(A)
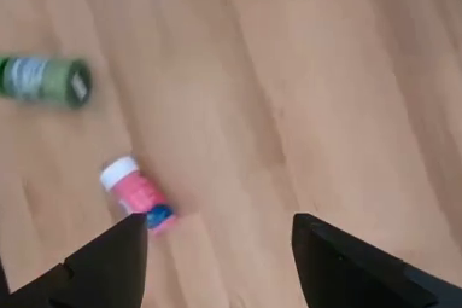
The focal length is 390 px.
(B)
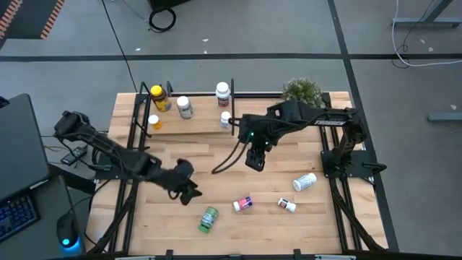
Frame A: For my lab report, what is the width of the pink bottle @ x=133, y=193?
approximately 3.6cm
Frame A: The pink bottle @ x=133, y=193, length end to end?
approximately 8.0cm
